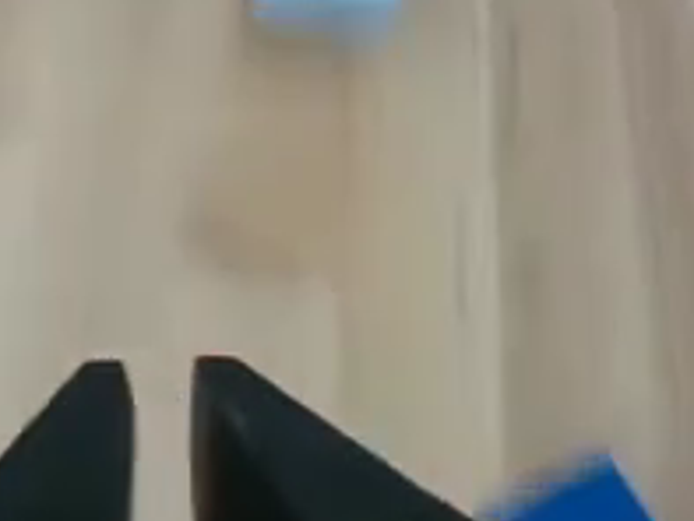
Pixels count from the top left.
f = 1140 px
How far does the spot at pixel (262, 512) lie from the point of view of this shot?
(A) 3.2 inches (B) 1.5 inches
A
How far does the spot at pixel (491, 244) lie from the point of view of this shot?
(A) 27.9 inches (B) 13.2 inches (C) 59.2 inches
B
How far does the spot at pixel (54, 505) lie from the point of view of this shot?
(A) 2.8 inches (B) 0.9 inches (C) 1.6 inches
A
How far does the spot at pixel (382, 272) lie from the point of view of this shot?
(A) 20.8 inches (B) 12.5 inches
B
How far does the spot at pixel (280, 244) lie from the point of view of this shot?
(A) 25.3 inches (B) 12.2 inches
B
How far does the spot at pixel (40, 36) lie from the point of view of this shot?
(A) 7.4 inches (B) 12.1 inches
B
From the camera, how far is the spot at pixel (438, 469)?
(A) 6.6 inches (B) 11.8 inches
B
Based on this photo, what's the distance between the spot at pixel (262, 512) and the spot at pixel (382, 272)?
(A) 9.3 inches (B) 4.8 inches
A
